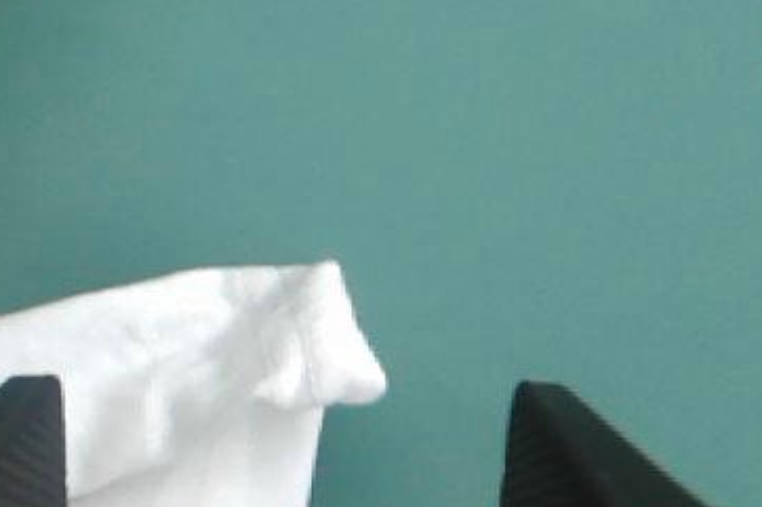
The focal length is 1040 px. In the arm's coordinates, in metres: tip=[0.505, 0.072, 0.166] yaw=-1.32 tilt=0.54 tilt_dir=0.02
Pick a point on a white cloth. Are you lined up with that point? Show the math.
White cloth: pixel (201, 377)
Going straight down, the gripper lands at: (228, 413)
Error right in the picture ≈ -0.006 m
Error up in the picture ≈ 0.007 m
Picture right, in the arm's axes = (cos(yaw), sin(yaw)) = (cos(-1.32), sin(-1.32)) = (0.248, -0.969)
Picture up, in the arm's axes = (-sin(yaw), cos(yaw)) = (0.969, 0.248)
Move = error right · picture right + error up · picture up = -0.006 · (0.248, -0.969) + 0.007 · (0.969, 0.248) = (0.005, 0.008) m
Target = tip + move = (0.505, 0.072) + (0.005, 0.008) = (0.510, 0.080) m
Length of the move = √(0.005² + 0.008²) = 0.009 m
Lined up (within 0.02 m)? 0.009 < 0.02, so yes
